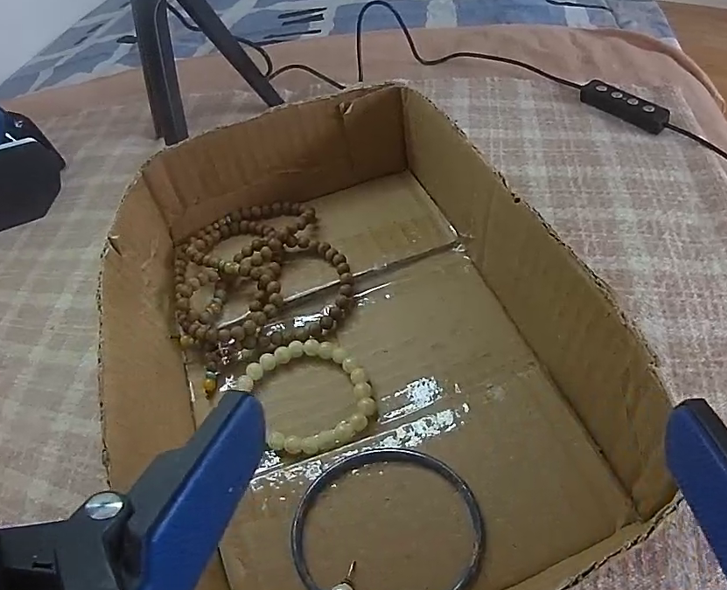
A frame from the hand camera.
In this picture, how far from the camera is the spot at <217, 9>? Round it. Say it as you would aloud.
sixty-nine centimetres
Guess how far the spot at <195, 275> is from the lens. Round it. Say it as you would aloud.
twenty-nine centimetres
Is the spot at <221, 572> set back farther from the camera than the spot at <394, 384>? Reply YES or NO.
NO
Give the range difference of the spot at <664, 264> relative to the spot at <599, 379>. Round it. Say it as you would aloud.
seven centimetres
the depth at the spot at <271, 209>? Round it. Say it as you would aloud.
thirty-two centimetres
how far is it the spot at <217, 9> to the spot at <394, 384>
Round it. Say it as you would aloud.
sixty-eight centimetres
what is distance between the spot at <195, 275> and the spot at <664, 264>
Round it. Say it as you would aloud.
twenty-five centimetres
